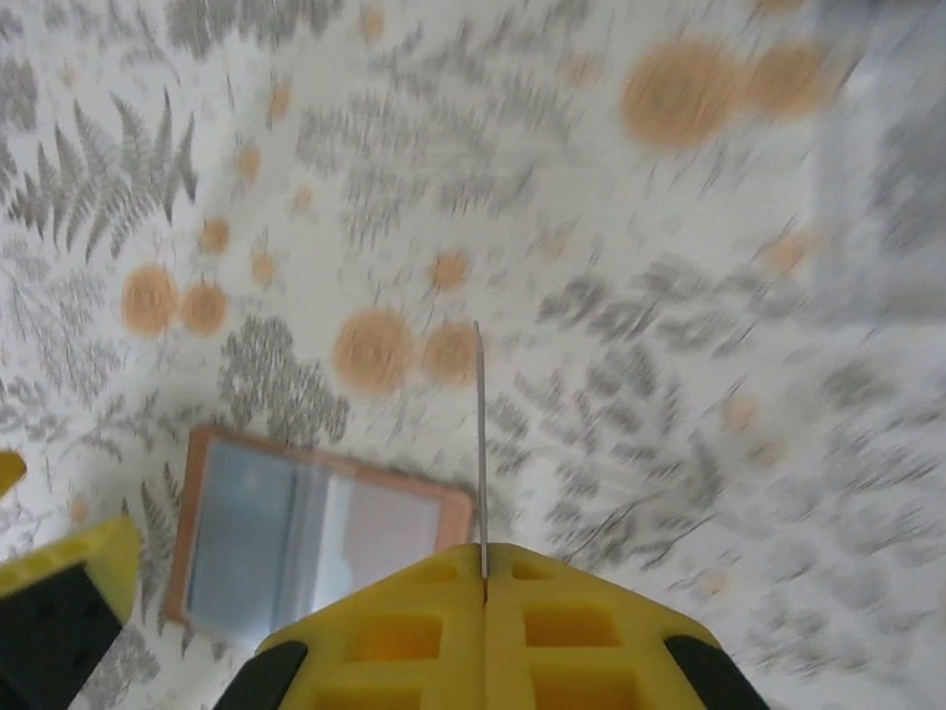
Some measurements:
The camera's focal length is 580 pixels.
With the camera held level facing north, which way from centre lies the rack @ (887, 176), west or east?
east

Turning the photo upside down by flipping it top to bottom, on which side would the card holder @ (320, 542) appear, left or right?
left

